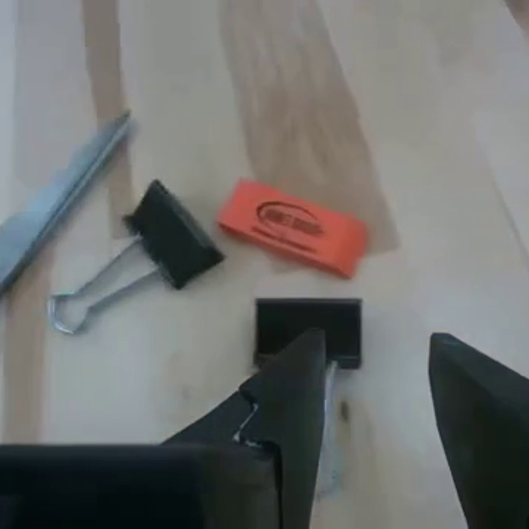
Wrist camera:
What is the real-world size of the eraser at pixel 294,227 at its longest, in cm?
5.1 centimeters
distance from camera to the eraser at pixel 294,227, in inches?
6.4 inches
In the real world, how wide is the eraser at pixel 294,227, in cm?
2.1 centimeters
